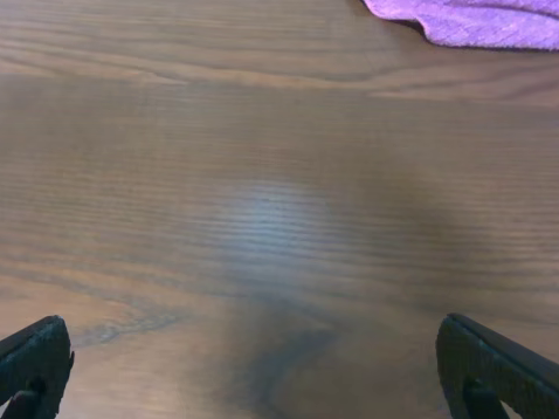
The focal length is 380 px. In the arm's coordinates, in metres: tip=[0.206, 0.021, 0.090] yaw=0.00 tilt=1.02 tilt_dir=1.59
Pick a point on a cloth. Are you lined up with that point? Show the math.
Cloth: at (529, 22)
Where the gripper would land, going straight down: (251, 399)
Error right in the image ≈ 0.217 m
Error up in the image ≈ 0.262 m
Image right, in the arm's axes = (cos(yaw), sin(yaw)) = (cos(0.00), sin(0.00)) = (1.000, 0.000)
Image up, in the arm's axes = (-sin(yaw), cos(yaw)) = (0.000, 1.000)
Move = error right × image right + error up × image up = 0.217 × (1.000, 0.000) + 0.262 × (0.000, 1.000) = (0.217, 0.262) m
New position = tip + move = (0.206, 0.021) + (0.217, 0.262) = (0.423, 0.283) m
Length of the move = √(0.217² + 0.262²) = 0.340 m
Lined up (within 0.02 m)? 0.340 ≥ 0.02, so no
